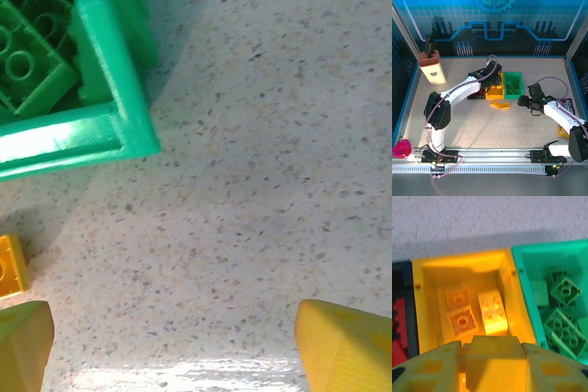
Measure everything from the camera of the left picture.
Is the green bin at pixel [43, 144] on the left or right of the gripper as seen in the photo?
Left
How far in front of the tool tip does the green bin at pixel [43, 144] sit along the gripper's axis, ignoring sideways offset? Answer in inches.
About 2.9 in
